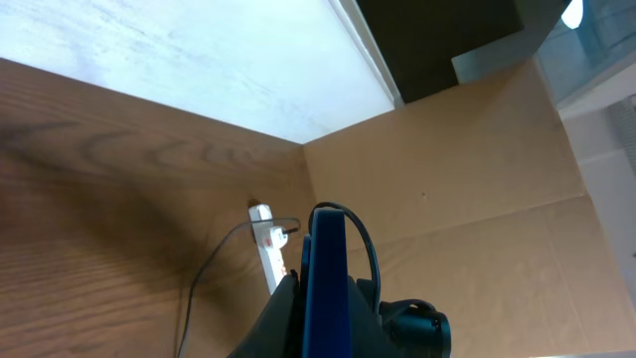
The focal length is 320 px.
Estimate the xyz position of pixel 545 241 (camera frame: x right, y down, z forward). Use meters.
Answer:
(0.618, 0.170, 0.880)

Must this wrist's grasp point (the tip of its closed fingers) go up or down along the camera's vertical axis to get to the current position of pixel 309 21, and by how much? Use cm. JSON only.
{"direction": "up", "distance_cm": 26.5}

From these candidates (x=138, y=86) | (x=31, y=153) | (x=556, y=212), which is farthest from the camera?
(x=556, y=212)

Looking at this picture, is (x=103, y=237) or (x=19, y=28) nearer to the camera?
(x=19, y=28)

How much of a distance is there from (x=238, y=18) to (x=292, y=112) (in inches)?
16.26

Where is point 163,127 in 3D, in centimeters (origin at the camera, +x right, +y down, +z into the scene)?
(-28.4, -9.3, 58.2)

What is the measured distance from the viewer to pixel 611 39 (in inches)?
105.58

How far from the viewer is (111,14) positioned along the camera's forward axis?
35.7 centimetres

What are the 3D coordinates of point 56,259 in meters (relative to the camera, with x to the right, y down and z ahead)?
(-0.302, 0.091, 0.364)

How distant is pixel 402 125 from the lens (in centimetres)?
104.3

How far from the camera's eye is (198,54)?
47.1 centimetres

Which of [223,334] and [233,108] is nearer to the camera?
[223,334]

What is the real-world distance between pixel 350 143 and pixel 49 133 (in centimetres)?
84.5

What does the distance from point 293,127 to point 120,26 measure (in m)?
0.609

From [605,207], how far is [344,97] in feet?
11.833

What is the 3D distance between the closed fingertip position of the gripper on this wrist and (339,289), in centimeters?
2.6

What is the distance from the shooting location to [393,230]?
104.9 cm

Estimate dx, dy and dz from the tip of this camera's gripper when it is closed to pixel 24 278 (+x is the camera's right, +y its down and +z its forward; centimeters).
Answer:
(-30.7, 7.0, 23.8)

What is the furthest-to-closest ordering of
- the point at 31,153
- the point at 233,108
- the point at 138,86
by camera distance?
the point at 233,108 → the point at 138,86 → the point at 31,153

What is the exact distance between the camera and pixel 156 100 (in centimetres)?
57.8

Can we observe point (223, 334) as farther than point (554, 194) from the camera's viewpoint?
No

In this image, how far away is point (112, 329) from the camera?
39.7cm

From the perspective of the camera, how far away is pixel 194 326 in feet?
1.678

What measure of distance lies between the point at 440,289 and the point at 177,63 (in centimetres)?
92.7

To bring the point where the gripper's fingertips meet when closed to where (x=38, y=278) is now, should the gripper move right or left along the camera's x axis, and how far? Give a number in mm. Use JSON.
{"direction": "left", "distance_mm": 302}

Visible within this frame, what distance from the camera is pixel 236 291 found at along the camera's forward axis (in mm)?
628

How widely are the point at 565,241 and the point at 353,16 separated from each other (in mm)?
819
